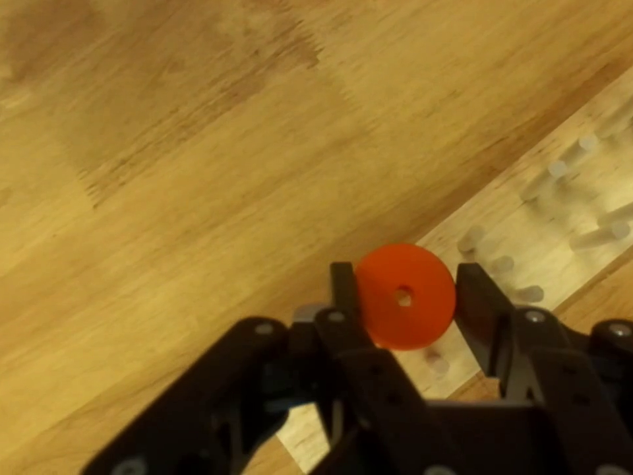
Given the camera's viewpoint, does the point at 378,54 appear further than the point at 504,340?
Yes

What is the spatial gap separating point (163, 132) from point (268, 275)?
9.0 centimetres

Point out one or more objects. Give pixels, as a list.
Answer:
- orange ring (403,326)

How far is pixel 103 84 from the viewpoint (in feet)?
0.814

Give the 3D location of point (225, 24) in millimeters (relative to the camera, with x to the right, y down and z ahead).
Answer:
(-46, -108, 245)

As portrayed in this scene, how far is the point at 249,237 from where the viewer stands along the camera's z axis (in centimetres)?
22.3

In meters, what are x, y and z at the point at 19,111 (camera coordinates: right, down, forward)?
(-0.154, -0.066, 0.251)

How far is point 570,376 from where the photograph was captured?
0.311 feet

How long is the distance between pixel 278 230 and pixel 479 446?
0.150m

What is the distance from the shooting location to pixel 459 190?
8.45 inches

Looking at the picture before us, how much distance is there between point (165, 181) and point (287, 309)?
86mm

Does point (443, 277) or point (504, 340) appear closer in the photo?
point (504, 340)

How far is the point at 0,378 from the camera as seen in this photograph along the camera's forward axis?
226mm

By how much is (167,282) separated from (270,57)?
120 mm

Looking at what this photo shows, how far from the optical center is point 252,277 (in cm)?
22.0

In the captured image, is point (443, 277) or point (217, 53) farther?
point (217, 53)

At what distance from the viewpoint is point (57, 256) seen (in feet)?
0.766

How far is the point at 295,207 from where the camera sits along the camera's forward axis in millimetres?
223
